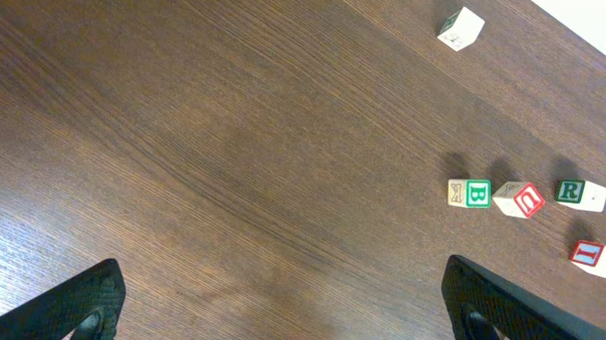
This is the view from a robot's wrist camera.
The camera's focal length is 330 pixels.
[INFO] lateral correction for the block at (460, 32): right
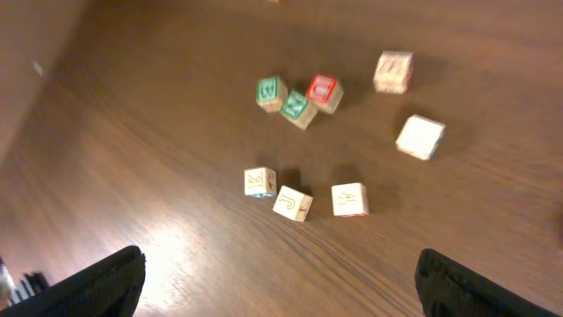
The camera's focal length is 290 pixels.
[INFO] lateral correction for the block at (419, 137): right
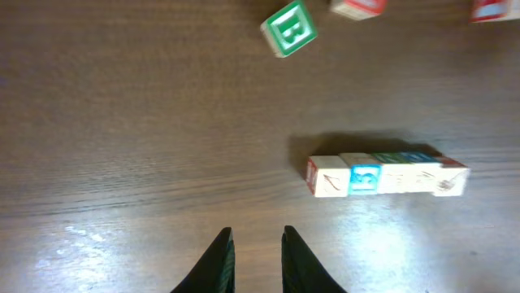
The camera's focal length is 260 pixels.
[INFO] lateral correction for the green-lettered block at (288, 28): right
